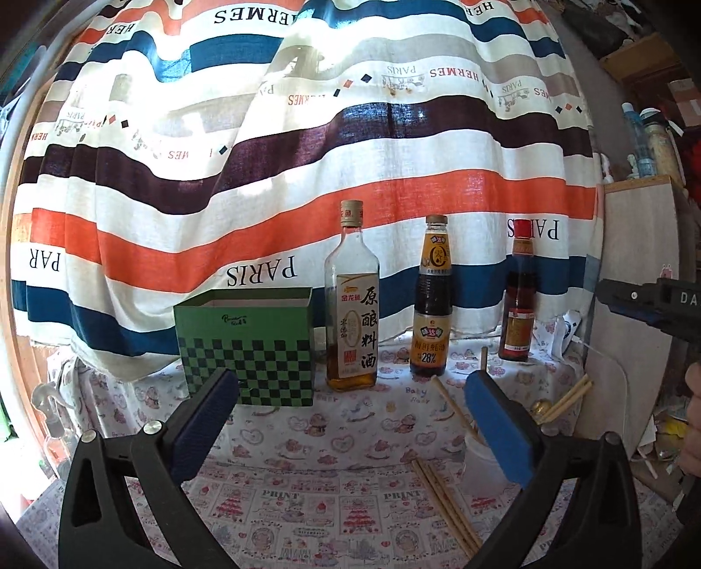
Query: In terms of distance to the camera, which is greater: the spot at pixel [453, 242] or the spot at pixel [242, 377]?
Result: The spot at pixel [453, 242]
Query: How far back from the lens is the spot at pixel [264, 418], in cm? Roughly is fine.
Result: 33cm
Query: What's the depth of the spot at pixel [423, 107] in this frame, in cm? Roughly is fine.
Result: 35cm
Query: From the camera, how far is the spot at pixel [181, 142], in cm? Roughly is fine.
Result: 35cm
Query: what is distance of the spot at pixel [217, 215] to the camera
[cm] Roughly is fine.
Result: 33cm
